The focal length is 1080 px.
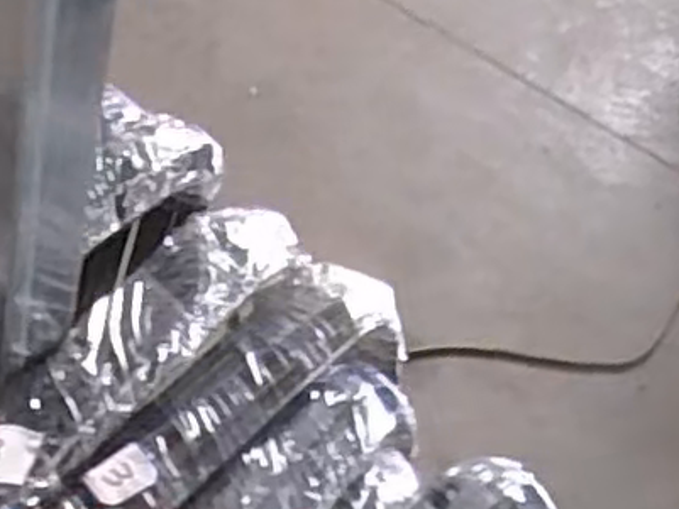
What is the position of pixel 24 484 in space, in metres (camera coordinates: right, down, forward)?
(-0.157, 0.115, 0.532)

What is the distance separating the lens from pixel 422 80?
2.019 m

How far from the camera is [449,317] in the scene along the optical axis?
1.698 m

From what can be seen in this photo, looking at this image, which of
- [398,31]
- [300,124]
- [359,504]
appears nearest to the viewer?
[359,504]

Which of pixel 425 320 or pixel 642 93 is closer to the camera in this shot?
pixel 425 320

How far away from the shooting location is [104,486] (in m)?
0.553

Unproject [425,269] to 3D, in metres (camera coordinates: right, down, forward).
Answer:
(0.131, 0.022, 1.737)

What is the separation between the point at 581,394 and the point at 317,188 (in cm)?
51.1

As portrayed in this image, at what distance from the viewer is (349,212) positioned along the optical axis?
1.788 meters

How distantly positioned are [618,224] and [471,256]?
0.296 meters

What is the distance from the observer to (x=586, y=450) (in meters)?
1.627

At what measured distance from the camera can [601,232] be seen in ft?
6.225

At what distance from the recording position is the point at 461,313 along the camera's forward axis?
5.609 feet

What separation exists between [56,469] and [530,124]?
61.73 inches

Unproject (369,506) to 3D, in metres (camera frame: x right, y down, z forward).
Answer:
(0.014, 0.134, 0.598)

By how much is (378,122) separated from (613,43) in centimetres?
58.0

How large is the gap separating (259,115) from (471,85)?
0.412 m

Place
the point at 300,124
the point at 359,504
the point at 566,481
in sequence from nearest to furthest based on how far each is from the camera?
the point at 359,504 → the point at 566,481 → the point at 300,124

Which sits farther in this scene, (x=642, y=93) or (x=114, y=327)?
(x=642, y=93)

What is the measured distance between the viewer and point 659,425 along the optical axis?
5.542ft

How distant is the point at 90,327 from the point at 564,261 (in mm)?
1325

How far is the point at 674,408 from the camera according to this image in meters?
1.713

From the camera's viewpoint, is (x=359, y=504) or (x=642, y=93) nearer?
(x=359, y=504)
